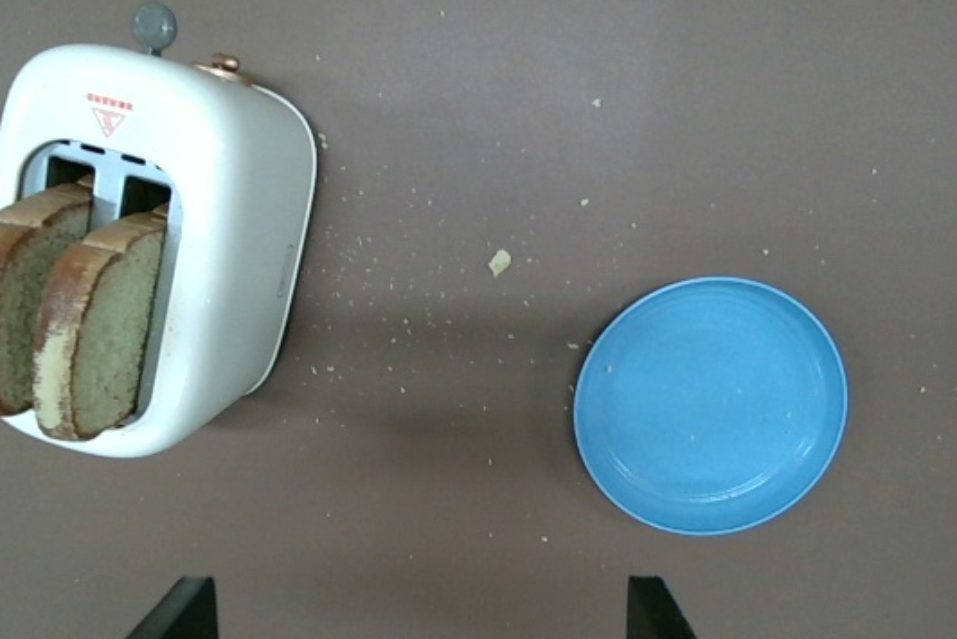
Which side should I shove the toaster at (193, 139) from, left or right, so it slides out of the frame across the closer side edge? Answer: right
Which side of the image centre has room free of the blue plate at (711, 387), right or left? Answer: left
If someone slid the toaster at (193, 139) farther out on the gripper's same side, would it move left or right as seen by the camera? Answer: left
